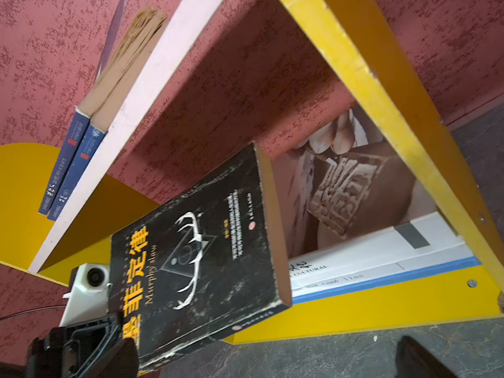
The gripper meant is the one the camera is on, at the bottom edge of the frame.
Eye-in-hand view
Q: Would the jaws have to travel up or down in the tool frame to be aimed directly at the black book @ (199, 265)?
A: down
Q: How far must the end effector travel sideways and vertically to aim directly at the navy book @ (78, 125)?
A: left by 11.5 centimeters and up by 5.3 centimeters
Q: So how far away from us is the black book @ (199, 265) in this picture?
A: approximately 22.8 centimeters
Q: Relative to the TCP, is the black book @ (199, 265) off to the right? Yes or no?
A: no
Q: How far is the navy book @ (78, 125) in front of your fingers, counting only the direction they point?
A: approximately 10.5 centimeters
